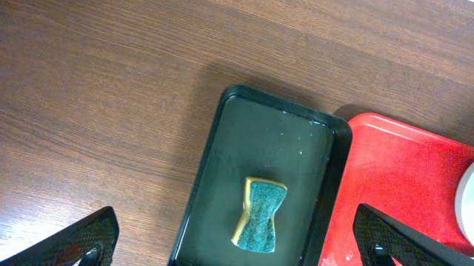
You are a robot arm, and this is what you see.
The remaining forward travel before the fingers are even with the red tray at (407, 165) is 24 centimetres.
Projected onto the approach axis, the distance from the fingertips to the sponge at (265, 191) comes to 18 centimetres.
The straight-line distance between the gripper tips and the dark green tray at (277, 140) is 26 centimetres.
